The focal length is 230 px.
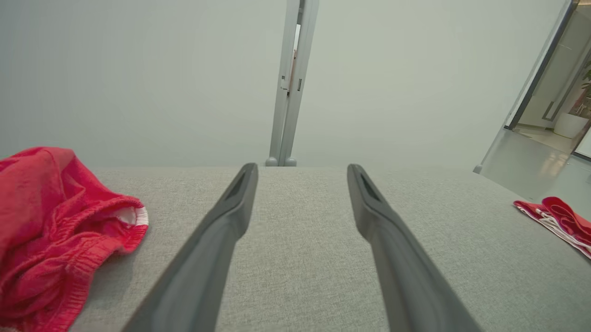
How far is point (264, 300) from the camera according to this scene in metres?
0.203

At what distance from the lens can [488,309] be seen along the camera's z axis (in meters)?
0.230

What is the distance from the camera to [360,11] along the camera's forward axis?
622mm

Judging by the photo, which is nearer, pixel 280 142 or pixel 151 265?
pixel 151 265

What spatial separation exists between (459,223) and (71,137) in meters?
0.901

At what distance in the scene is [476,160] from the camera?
3.447 feet

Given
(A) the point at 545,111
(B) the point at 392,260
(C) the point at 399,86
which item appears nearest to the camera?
(B) the point at 392,260

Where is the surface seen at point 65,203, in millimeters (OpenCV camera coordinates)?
(-216, 43, 202)

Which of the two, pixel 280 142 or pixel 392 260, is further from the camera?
pixel 280 142

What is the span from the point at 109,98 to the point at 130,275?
0.546 m

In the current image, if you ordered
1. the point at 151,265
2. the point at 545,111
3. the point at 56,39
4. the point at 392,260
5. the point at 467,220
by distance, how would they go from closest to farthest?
the point at 392,260
the point at 151,265
the point at 467,220
the point at 56,39
the point at 545,111

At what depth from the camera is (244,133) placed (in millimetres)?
697

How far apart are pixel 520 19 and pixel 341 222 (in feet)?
3.431

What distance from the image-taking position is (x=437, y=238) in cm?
31.5

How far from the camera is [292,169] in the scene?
1.504ft

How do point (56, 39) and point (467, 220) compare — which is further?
point (56, 39)

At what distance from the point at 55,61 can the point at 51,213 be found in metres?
0.535

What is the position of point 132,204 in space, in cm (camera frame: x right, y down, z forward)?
(-17.7, 5.1, 24.1)

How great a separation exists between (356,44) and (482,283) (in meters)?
0.633

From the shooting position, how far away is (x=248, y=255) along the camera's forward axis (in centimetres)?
24.2

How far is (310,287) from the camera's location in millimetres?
221

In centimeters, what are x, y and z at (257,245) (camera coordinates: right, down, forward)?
(-4.2, 10.0, 25.6)

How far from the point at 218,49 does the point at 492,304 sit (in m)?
0.695
